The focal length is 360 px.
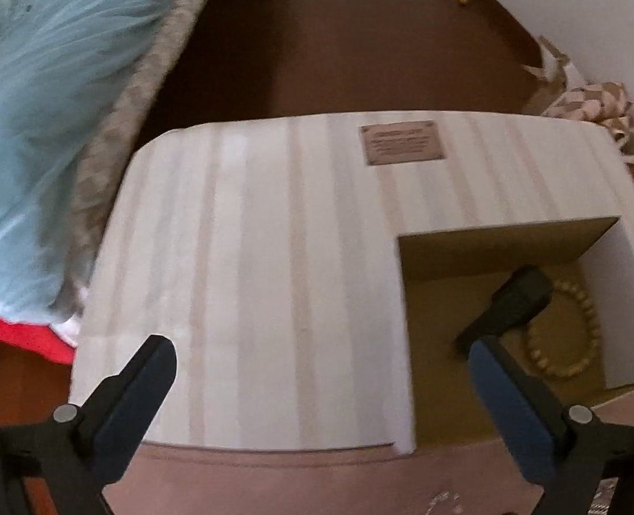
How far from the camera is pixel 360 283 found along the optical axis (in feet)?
0.867

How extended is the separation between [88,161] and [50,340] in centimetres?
25.7

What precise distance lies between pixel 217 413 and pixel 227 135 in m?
0.268

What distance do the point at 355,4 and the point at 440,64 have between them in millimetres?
582

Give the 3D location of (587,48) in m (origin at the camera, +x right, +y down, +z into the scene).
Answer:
(0.806, -0.599, 0.682)

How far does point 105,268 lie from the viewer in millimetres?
297

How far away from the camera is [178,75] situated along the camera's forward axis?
1.174 m

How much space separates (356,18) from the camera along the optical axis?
3.995ft

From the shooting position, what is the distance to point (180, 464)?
217 mm

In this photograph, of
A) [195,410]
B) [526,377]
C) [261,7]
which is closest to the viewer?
[526,377]

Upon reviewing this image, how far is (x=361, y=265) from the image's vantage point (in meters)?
0.270

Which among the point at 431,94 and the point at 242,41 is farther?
the point at 242,41

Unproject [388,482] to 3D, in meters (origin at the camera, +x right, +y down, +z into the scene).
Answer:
(0.047, 0.151, 0.200)

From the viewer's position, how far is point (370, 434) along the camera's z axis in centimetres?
21.7

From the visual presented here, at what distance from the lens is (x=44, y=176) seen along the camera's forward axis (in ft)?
0.898

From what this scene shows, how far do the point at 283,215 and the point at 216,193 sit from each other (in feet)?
0.234

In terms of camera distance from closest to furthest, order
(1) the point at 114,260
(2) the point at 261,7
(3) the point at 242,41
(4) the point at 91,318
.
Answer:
(4) the point at 91,318 → (1) the point at 114,260 → (3) the point at 242,41 → (2) the point at 261,7

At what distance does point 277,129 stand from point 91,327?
0.264m

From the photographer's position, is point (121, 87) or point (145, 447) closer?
point (145, 447)

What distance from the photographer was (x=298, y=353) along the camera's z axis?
0.809 ft

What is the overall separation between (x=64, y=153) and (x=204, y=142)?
163mm

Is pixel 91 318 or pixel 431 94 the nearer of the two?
pixel 91 318

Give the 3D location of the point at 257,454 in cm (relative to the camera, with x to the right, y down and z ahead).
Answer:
(-4.1, 13.7, 21.8)
